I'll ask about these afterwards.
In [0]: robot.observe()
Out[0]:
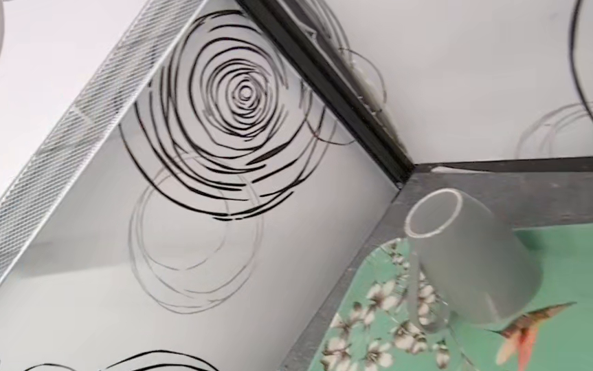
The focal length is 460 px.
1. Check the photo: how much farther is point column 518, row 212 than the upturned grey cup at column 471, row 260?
11.0 centimeters
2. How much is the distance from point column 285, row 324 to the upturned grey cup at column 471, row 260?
34.5 centimeters
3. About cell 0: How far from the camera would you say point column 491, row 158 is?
64.3 centimeters
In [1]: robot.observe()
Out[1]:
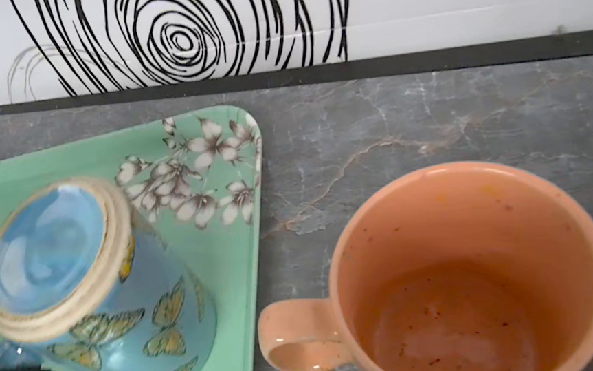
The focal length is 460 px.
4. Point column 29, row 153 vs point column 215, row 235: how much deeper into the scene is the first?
11.7 centimeters
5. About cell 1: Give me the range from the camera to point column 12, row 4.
43.0 centimeters
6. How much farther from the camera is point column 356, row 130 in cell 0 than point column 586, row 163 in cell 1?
43.5 centimeters
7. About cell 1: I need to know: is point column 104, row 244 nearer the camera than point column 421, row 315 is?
yes
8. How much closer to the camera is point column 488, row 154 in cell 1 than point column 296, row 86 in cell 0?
39.1 centimeters
